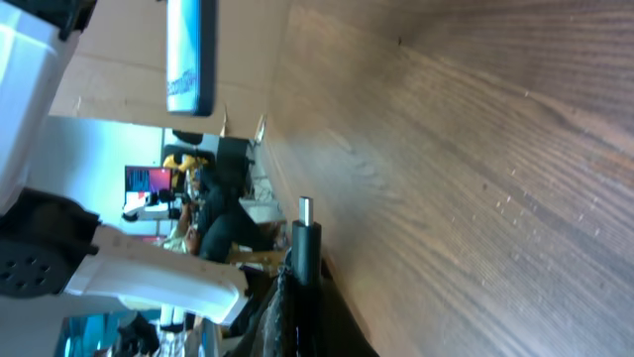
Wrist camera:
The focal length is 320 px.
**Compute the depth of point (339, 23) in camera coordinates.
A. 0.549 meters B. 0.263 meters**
A

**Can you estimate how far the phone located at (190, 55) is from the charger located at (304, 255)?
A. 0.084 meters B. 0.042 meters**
A

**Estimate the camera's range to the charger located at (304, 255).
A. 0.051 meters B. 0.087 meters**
B

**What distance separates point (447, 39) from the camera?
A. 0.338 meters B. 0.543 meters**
A

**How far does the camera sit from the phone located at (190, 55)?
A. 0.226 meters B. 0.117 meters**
B

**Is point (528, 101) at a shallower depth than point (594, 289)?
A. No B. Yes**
A

